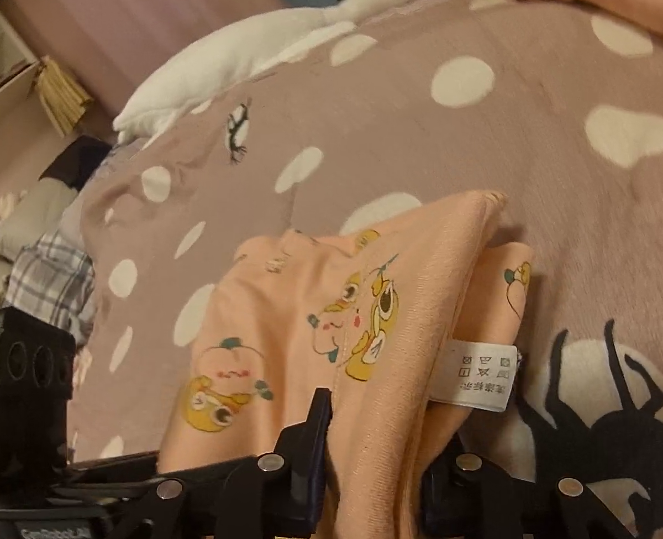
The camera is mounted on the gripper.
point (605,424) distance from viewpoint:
7.8 centimetres
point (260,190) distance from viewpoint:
40.3 centimetres
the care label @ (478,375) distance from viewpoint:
8.3 centimetres
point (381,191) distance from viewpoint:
25.1 centimetres
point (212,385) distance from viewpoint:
14.4 centimetres
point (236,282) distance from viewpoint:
19.6 centimetres
